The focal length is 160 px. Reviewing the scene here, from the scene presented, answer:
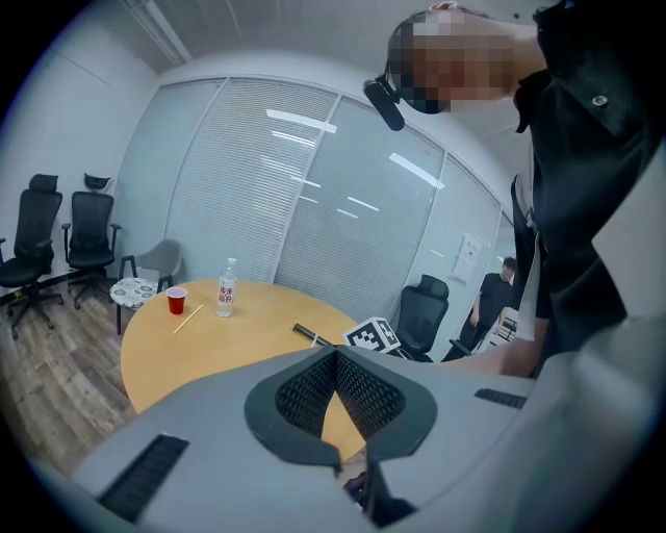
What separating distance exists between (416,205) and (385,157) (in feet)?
1.59

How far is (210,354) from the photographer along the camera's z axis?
347 mm

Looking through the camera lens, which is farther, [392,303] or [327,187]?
[392,303]

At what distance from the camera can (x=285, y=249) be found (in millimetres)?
1157

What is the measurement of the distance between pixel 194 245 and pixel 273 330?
43.78 inches

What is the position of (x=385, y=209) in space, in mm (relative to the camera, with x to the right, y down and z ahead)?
(426, -450, 1190)

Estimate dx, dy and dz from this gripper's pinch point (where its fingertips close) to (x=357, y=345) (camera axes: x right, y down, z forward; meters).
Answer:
(0.034, 0.082, 0.137)

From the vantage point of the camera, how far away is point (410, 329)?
1248 mm

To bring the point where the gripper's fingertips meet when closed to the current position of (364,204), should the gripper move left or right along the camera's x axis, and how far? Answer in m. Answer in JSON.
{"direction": "right", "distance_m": 0.241}

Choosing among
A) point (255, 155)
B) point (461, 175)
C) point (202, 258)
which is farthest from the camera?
point (461, 175)

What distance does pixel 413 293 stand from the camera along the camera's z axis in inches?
49.59

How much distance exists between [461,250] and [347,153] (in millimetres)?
1456

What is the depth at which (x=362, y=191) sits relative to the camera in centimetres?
114.1

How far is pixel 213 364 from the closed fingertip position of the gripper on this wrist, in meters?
0.45

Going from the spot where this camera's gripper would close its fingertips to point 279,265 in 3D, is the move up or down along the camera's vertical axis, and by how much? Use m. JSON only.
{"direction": "up", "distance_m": 0.049}

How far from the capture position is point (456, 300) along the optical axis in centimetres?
148.4

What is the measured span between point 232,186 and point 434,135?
6.219ft

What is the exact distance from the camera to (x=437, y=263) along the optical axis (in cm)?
135.2

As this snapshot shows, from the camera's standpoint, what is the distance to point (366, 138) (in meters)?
1.06

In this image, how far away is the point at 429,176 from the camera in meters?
1.18

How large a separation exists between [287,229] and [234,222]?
0.43m

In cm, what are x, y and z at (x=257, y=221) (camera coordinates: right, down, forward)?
(-56.6, -33.3, 109.0)

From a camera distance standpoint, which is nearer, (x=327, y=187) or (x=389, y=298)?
(x=327, y=187)

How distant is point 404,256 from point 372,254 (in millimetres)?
305

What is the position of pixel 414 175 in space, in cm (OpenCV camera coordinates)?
(71.0, -78.2, 116.1)

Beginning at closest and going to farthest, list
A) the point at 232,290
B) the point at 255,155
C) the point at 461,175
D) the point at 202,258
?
the point at 232,290, the point at 255,155, the point at 202,258, the point at 461,175

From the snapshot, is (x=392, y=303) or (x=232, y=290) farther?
(x=392, y=303)
